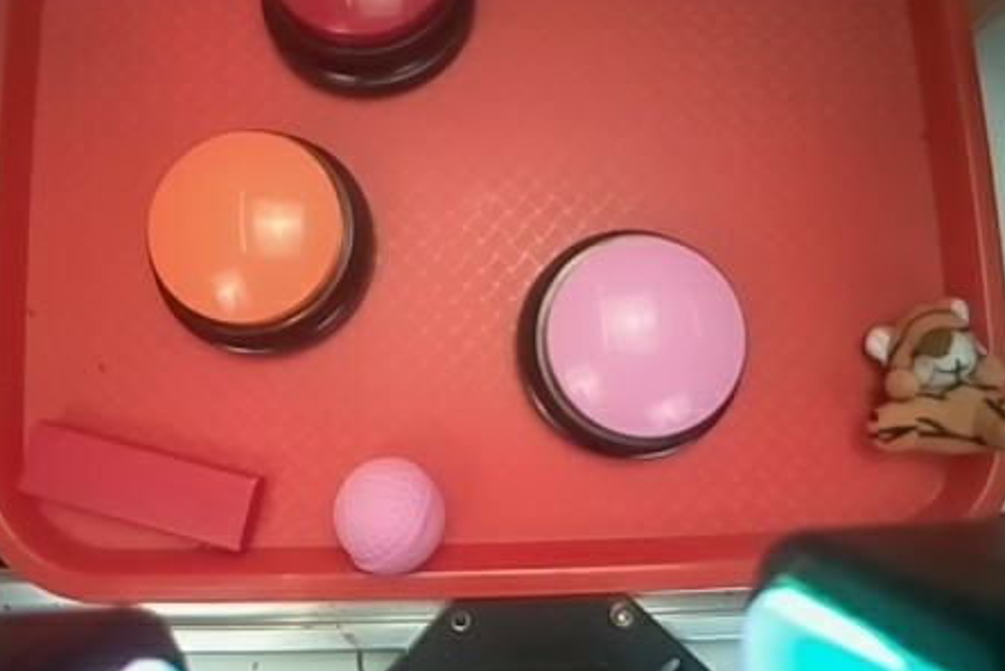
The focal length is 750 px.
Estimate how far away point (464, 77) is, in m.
0.30
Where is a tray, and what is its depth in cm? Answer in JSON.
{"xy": [820, 102], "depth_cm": 30.5}
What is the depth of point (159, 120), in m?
0.30
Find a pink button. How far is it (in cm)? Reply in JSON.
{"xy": [640, 337], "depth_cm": 25.8}
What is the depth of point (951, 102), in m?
0.29
